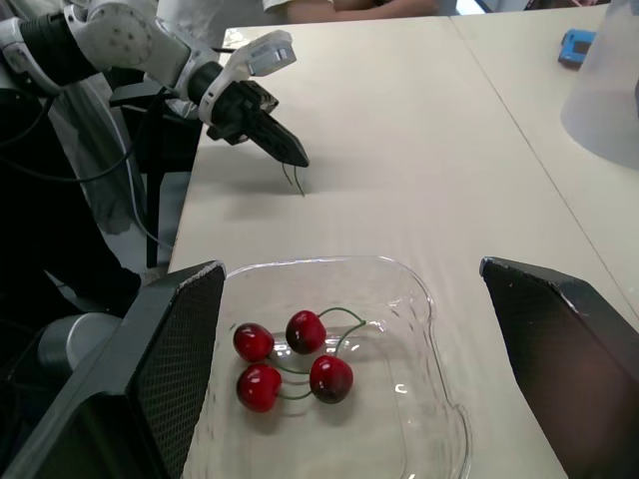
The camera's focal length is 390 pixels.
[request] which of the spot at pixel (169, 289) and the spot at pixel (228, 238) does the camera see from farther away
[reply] The spot at pixel (228, 238).
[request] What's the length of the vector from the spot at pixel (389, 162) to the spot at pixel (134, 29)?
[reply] 27.7 cm.
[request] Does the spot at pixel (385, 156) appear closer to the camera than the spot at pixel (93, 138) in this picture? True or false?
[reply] True.
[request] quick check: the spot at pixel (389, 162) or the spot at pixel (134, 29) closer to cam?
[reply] The spot at pixel (134, 29).
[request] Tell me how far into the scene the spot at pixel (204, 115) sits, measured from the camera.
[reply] 38.7 cm.
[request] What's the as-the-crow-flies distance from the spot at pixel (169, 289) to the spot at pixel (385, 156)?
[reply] 39.3 cm.
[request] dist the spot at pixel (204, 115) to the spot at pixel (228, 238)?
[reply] 12.5 cm.
